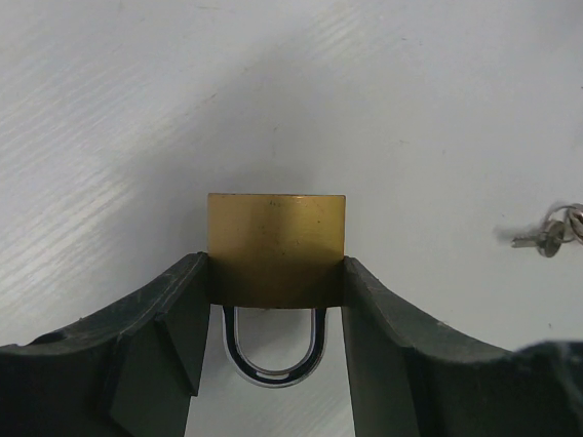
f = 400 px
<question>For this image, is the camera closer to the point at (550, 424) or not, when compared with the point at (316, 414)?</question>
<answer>Yep</answer>
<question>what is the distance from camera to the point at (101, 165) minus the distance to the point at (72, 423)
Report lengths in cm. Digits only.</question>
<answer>8.6</answer>
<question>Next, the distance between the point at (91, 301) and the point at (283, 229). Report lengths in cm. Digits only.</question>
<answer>7.8</answer>
